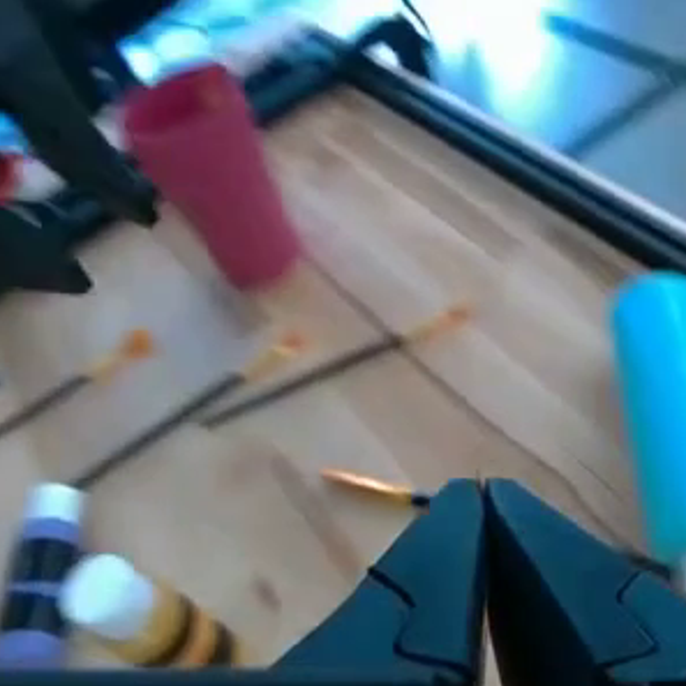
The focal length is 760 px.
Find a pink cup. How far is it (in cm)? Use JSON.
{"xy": [165, 139], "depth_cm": 41.5}
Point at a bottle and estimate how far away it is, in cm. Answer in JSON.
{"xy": [148, 624], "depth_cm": 29.0}
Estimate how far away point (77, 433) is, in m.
0.47
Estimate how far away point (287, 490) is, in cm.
40.6
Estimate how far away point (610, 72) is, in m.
2.00
